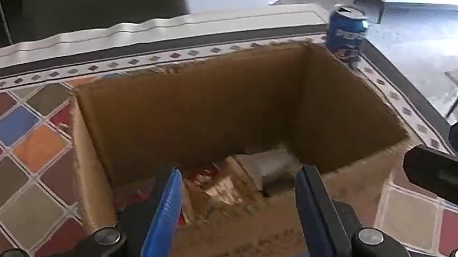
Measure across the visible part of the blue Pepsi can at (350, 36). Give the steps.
Actual size ≈ 5.8 cm
Edge pixels: (327, 29), (363, 40)
Size in pixels = sqrt((363 - 327)^2 + (40 - 29)^2) = 38 px
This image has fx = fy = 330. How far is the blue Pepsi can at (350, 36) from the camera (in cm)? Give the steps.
Distance from the camera = focal length * actual size / size in pixels = 330 * 5.8 / 38 = 50.4 cm
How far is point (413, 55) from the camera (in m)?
2.01
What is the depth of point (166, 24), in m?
0.66
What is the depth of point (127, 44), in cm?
59.2
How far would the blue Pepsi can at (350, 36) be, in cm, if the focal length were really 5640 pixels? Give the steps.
Distance from the camera = focal length * actual size / size in pixels = 5640 * 5.8 / 38 = 860.8 cm
